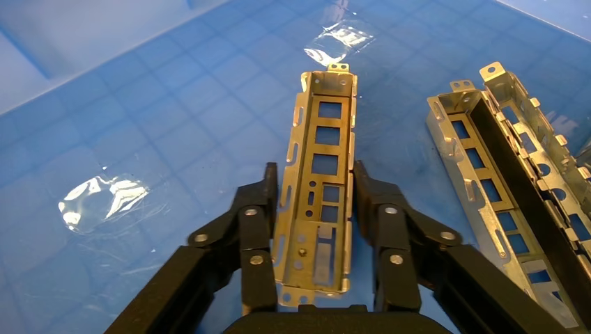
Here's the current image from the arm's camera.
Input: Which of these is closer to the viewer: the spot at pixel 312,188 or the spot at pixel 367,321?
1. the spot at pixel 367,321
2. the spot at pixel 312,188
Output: 1.
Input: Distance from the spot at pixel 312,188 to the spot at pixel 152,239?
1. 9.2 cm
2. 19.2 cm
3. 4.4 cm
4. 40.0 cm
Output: 1.
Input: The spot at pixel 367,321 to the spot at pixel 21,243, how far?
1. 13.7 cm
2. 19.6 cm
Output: 2.
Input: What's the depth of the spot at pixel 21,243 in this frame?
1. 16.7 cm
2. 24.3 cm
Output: 1.
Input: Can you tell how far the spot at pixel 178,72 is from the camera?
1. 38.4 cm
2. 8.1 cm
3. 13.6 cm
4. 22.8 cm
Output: 4.
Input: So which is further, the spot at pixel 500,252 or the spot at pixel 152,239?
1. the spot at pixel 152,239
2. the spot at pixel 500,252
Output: 1.
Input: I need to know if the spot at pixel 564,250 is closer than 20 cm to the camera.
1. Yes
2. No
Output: 1.
